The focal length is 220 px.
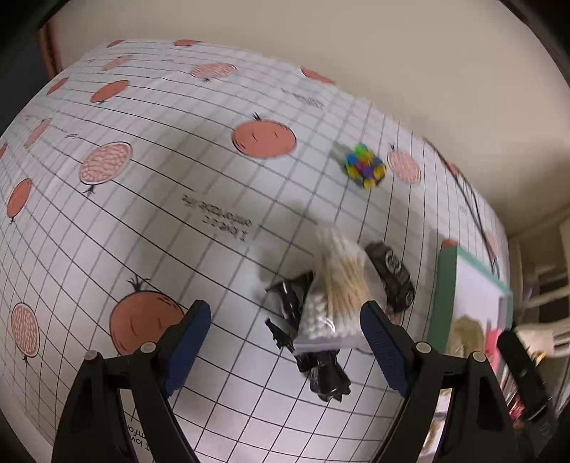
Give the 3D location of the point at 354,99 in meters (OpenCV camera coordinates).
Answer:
(0.117, -0.240, 0.290)

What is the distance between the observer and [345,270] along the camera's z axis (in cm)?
13.8

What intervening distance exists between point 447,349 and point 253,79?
0.419m

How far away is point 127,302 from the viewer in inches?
5.40

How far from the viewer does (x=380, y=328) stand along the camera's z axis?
86 millimetres

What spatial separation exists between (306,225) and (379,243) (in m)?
0.069

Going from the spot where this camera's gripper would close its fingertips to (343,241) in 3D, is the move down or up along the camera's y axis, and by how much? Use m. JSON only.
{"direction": "up", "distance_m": 0.037}

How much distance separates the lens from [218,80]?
0.237 metres

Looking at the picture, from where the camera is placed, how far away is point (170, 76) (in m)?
0.225

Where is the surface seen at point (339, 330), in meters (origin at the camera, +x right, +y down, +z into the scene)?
(0.036, 0.054, 0.129)

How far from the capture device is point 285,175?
206mm

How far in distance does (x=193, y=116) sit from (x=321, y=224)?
7.49 inches

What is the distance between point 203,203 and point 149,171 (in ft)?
0.230

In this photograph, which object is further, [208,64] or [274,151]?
[208,64]

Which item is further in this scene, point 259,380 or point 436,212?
point 436,212

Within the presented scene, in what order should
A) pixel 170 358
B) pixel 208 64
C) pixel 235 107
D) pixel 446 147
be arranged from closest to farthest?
pixel 170 358 → pixel 235 107 → pixel 208 64 → pixel 446 147

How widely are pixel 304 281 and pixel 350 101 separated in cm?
30.1

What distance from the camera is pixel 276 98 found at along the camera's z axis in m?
0.246

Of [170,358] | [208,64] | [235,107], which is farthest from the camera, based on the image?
[208,64]

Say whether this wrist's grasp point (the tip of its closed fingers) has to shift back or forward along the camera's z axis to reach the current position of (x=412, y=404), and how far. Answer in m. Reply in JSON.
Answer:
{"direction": "back", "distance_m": 0.088}

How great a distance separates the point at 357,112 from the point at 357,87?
0.114m

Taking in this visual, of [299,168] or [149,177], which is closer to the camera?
[149,177]

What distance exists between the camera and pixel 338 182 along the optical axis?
0.720ft

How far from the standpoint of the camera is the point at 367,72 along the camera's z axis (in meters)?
0.287

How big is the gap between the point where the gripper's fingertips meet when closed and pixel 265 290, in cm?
4.0

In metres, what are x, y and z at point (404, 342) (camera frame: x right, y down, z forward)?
(0.048, 0.039, 0.072)

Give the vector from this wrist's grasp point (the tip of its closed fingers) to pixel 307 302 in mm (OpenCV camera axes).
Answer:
(15, 0, 2)
